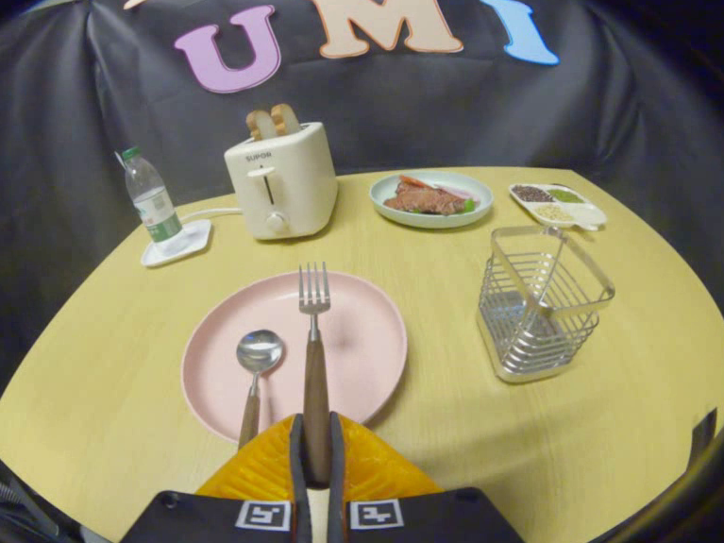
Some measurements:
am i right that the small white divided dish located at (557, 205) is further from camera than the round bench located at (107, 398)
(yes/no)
yes

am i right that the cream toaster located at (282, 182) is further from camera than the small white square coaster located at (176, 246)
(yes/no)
no

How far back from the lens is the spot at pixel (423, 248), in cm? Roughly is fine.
roughly 42 centimetres

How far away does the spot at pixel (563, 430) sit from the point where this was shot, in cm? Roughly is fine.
roughly 18 centimetres

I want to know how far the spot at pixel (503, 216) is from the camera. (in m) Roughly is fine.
roughly 0.48 metres

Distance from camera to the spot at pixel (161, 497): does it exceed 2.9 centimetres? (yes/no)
yes

